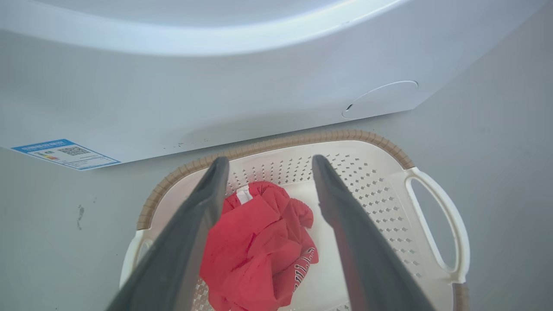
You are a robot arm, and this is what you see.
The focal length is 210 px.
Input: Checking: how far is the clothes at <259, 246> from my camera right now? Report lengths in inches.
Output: 10.5 inches
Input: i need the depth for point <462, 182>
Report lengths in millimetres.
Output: 376 millimetres
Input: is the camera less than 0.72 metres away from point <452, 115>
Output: Yes
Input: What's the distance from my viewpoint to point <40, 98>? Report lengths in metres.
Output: 0.194 metres
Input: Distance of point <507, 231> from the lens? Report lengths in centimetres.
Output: 34.3 centimetres
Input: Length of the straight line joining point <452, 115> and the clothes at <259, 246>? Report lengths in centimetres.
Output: 45.9 centimetres
